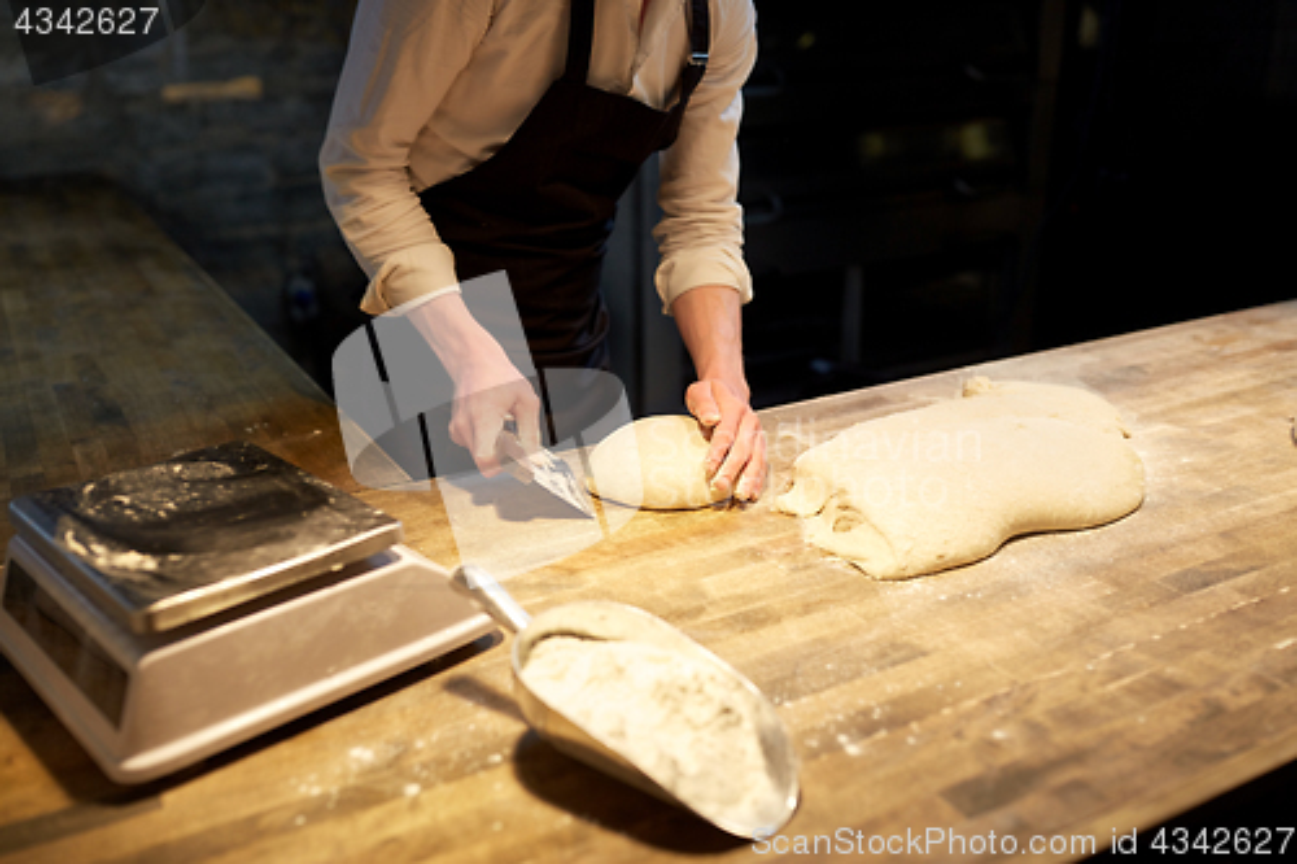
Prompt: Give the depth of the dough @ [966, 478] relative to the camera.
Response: 1.35 metres

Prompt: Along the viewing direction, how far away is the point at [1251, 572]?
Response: 1.26 metres

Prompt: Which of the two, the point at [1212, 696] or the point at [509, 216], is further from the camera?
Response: the point at [509, 216]

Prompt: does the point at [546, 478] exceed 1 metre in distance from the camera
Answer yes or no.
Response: yes

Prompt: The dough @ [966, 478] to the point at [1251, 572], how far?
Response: 0.29 metres

